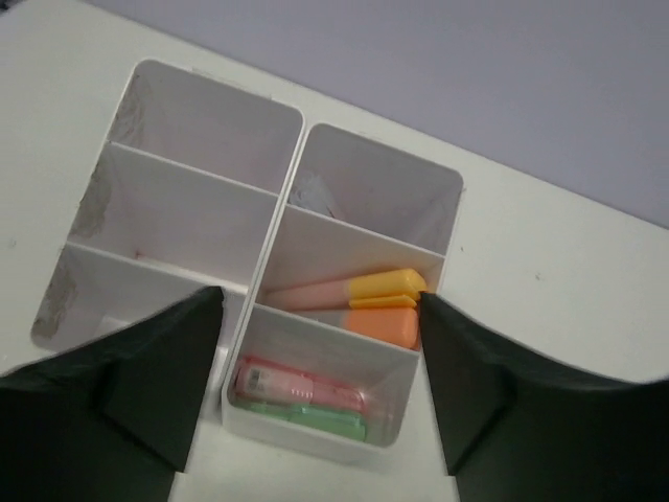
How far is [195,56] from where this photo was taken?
434 mm

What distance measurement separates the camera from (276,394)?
25.8 centimetres

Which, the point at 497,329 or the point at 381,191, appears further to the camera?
the point at 497,329

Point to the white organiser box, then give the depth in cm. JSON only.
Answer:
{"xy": [274, 225], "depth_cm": 21.4}

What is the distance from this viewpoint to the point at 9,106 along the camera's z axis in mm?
339

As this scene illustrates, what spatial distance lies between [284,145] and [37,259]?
190mm

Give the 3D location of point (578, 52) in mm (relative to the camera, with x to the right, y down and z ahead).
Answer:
(219, -181, 364)

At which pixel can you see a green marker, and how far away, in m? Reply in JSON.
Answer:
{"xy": [319, 420], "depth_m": 0.250}

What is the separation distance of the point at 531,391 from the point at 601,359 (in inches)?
14.68

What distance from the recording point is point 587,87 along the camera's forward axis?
386 millimetres

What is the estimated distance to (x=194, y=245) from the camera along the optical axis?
0.897 ft

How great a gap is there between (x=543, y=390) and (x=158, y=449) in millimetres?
87

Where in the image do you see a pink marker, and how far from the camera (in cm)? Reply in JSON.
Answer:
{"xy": [301, 384], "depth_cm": 26.5}

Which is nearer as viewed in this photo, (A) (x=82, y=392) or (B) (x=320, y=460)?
(A) (x=82, y=392)

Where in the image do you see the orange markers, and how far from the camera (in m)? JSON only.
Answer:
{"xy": [361, 303], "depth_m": 0.241}

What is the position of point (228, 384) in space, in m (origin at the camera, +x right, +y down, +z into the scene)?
(-0.052, 0.063, 0.199)

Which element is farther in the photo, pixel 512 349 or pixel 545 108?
pixel 545 108

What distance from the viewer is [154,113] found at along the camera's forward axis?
24.0cm

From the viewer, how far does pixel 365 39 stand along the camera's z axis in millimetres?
398

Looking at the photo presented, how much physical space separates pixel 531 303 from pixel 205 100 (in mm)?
322

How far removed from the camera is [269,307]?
0.207 m
